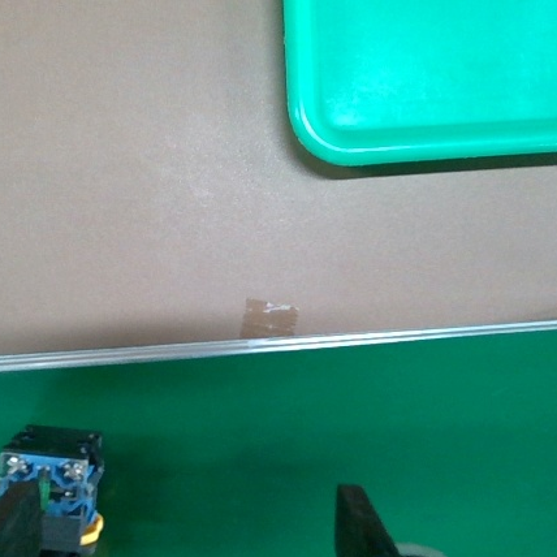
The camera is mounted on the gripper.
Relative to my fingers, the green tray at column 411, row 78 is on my right.
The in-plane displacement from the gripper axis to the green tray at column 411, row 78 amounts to 0.111 metres right and 0.172 metres up.
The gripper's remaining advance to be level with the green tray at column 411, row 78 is 0.121 metres.
